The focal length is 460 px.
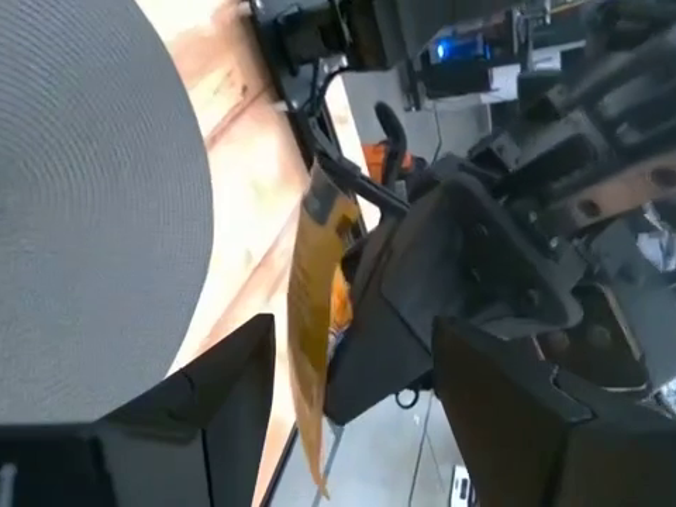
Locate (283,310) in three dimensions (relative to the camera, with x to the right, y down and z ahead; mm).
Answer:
(-64, 67, 535)

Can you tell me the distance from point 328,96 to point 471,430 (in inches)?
23.44

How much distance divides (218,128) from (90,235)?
0.576 ft

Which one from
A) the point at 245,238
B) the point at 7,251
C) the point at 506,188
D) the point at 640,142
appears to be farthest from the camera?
the point at 245,238

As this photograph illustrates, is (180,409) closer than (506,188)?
Yes

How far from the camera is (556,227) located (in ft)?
0.466

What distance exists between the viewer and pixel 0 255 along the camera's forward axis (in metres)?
0.251

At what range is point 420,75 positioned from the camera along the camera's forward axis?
151.95 inches

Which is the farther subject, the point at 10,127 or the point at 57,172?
the point at 57,172

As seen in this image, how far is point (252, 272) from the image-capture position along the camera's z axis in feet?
1.571

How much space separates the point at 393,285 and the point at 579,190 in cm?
5.9

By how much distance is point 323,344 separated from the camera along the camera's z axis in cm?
11.9

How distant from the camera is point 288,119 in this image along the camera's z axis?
1.797 ft

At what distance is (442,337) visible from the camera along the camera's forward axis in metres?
0.099

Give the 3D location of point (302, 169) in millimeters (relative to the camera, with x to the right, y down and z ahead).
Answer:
(-46, -107, 581)

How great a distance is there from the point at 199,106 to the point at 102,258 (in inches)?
6.74

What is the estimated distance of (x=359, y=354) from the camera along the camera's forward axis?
14.0 cm
